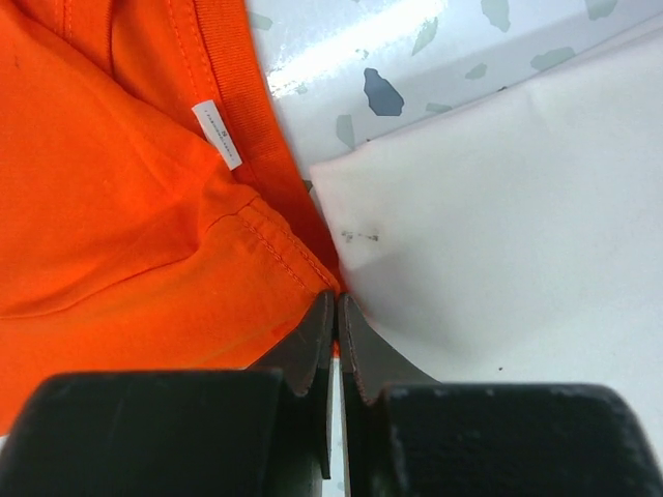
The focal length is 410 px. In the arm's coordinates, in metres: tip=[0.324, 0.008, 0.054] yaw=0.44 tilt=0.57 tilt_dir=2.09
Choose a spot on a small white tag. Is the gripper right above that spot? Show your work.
Small white tag: at (220, 135)
Where the gripper would land: (338, 289)
Gap right in the picture ≈ -0.048 m
Gap up in the picture ≈ 0.059 m
Picture right, in the arm's axes = (cos(yaw), sin(yaw)) = (cos(0.44), sin(0.44)) = (0.905, 0.426)
Picture up, in the arm's axes = (-sin(yaw), cos(yaw)) = (-0.426, 0.905)
Move = gap right × picture right + gap up × picture up = -0.048 × (0.905, 0.426) + 0.059 × (-0.426, 0.905) = (-0.069, 0.033) m
Target = tip + move = (0.324, 0.008) + (-0.069, 0.033) = (0.255, 0.041) m
Length of the move = √((-0.069)² + 0.033²) = 0.076 m
Lined up (within 0.02 m)? 0.076 ≥ 0.02, so no
